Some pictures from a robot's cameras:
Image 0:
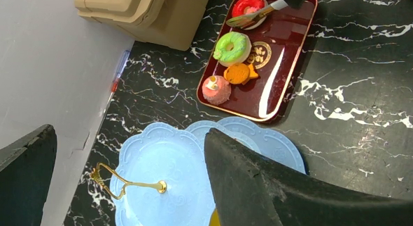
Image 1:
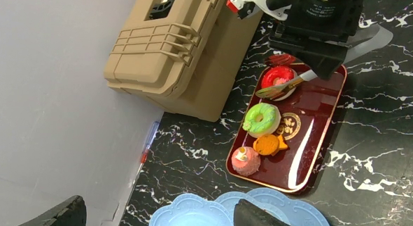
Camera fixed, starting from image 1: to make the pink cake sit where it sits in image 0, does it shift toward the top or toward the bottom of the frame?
toward the top
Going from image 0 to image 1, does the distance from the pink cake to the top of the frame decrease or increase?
increase
